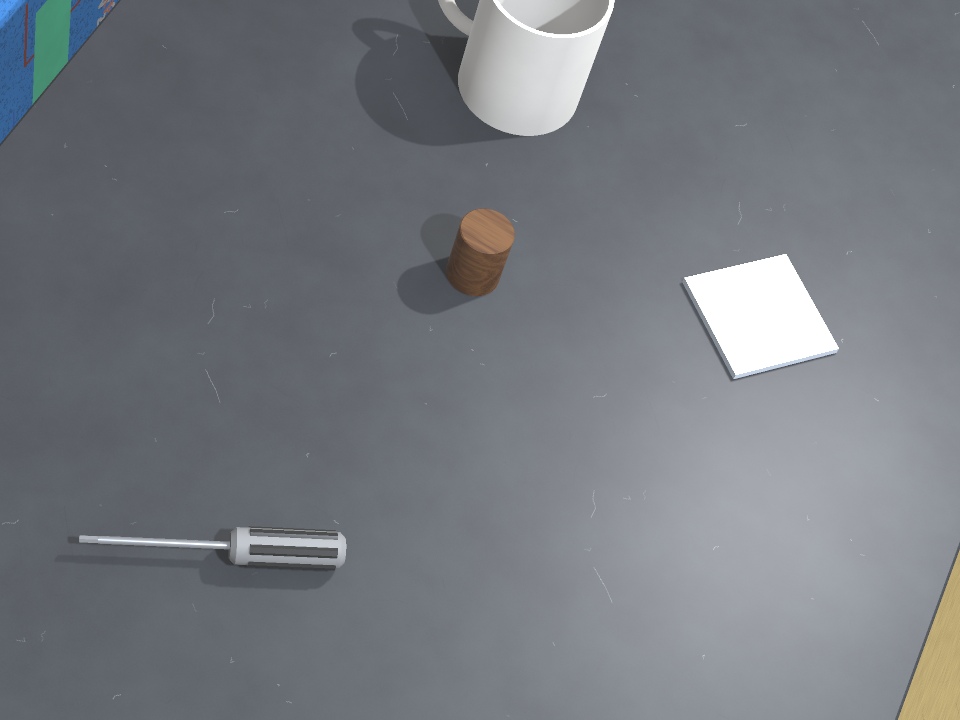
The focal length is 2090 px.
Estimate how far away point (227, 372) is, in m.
1.204
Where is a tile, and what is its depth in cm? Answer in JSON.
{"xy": [760, 316], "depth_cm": 129.9}
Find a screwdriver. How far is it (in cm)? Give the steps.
Position in the image: (260, 547)
Edge pixels: (79, 538), (345, 550)
Size in the image = √((345 − 79)² + (550 − 538)²) = 266 px
Actual size ≈ 14.2 cm
Distance from the camera = focal length × actual size / size in the image = 2090 × 14.2 / 266 = 111.6 cm
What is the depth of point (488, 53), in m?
1.304
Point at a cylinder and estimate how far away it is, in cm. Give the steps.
Position in the image: (480, 252)
Edge pixels: (466, 294), (493, 211)
Size in the image = √((493 − 466)² + (294 − 211)²) = 87 px
Actual size ≈ 5.4 cm
Distance from the camera = focal length × actual size / size in the image = 2090 × 5.4 / 87 = 129.7 cm
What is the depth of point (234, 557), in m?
1.124
